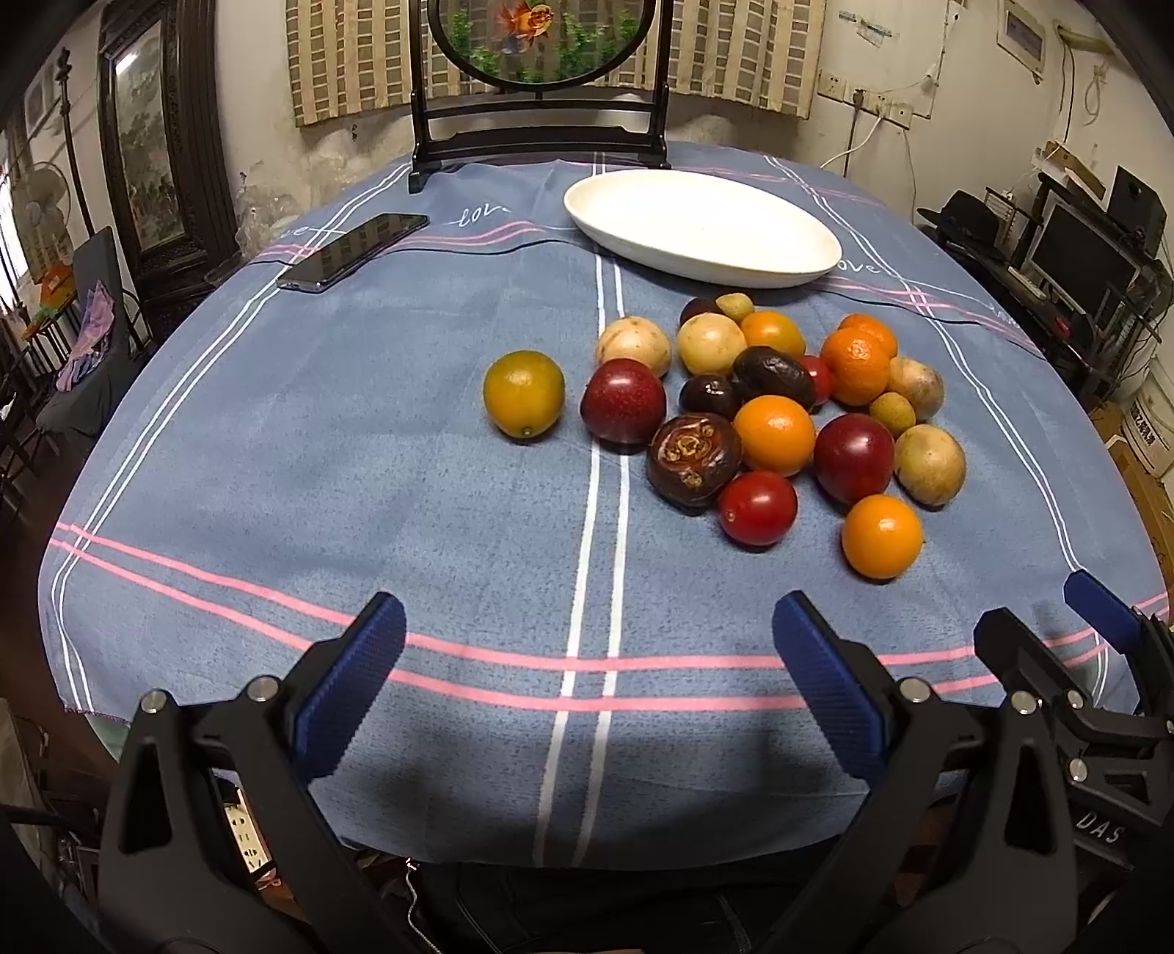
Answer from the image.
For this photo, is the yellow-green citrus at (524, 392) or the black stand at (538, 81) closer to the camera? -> The yellow-green citrus
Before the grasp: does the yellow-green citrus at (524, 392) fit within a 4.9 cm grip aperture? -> Yep
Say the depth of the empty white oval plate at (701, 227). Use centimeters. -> About 38.3 cm
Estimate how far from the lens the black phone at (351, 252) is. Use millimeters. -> About 344 mm
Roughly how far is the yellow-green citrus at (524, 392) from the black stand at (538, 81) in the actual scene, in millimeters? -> About 560 mm
